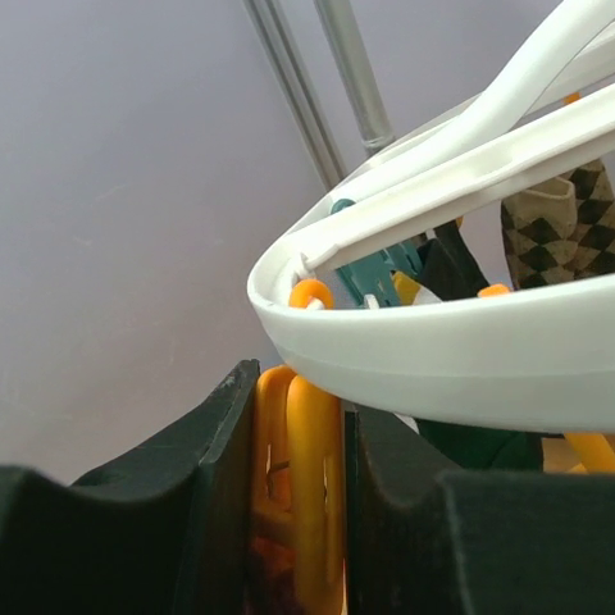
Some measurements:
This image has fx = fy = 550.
**Question:** With a horizontal ruler's zero at the left edge of the photo, which has the larger reading, the brown argyle sock seen at x=568, y=231 or the orange clip seen at x=313, y=475?
**Answer:** the brown argyle sock

**Question:** With the photo rotated by one half turn, is the orange clip seen at x=313, y=475 to the right or left of the brown argyle sock seen at x=568, y=231?
**Answer:** right

**Question:** Would `dist(the brown argyle sock seen at x=568, y=231) < dist(the orange clip seen at x=313, y=475)` evaluate to true, with dist measured from the camera?
**Answer:** no

